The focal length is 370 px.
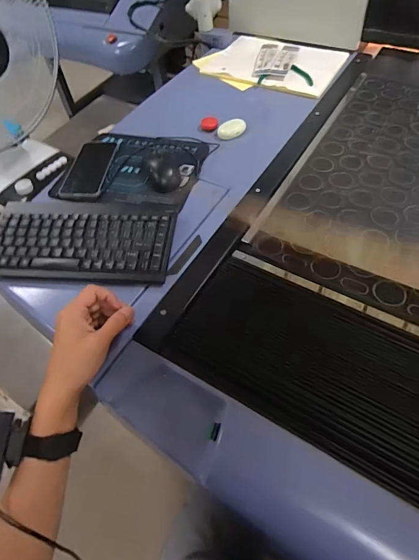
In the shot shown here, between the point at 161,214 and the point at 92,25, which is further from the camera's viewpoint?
the point at 92,25

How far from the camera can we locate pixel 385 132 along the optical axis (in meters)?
0.704

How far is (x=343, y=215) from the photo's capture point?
590mm

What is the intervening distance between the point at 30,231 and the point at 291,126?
21.28 inches

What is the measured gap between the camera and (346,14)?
0.860 metres

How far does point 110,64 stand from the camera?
1.539m

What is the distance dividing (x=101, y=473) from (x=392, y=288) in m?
0.697

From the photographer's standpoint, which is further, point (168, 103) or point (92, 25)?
point (92, 25)

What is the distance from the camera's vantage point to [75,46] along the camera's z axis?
60.05 inches

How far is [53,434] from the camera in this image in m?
0.414

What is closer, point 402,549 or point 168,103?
point 402,549

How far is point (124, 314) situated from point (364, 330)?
1.016 ft

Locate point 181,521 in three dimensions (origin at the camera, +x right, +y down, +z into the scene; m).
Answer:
(-0.042, 0.359, 0.596)

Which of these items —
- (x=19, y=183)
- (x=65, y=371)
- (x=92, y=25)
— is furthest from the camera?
(x=92, y=25)

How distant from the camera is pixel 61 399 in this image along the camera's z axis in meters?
0.415

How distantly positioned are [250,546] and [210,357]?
0.270 m

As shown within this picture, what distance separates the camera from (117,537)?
818mm

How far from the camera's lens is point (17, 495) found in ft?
1.321

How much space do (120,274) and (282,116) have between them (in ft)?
1.660

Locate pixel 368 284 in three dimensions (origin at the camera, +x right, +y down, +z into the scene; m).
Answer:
(0.220, 0.005, 0.513)

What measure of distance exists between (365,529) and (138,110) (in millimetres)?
839

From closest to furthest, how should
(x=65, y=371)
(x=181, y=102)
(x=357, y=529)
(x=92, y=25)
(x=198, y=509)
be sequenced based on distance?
(x=65, y=371)
(x=357, y=529)
(x=198, y=509)
(x=181, y=102)
(x=92, y=25)

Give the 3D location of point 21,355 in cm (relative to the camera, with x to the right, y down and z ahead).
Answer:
(-45.5, 17.9, 91.7)
